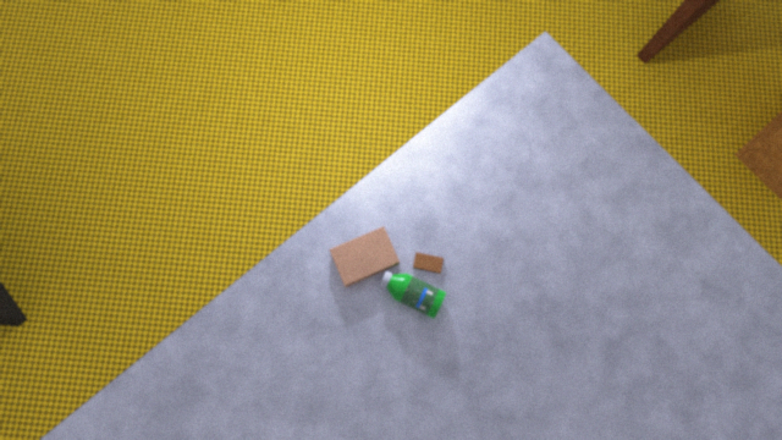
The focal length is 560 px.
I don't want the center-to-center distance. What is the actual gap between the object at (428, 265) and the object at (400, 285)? 2.0 centimetres.
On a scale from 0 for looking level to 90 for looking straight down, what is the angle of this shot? 77°.
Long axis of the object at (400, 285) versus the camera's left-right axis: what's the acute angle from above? 26°.
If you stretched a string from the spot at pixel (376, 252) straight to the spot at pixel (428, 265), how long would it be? 10.4 centimetres.
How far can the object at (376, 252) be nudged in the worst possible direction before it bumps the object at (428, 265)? 2.7 centimetres.
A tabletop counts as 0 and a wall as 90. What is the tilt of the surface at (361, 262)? 0°.
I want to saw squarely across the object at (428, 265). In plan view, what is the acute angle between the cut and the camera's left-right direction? 83°.
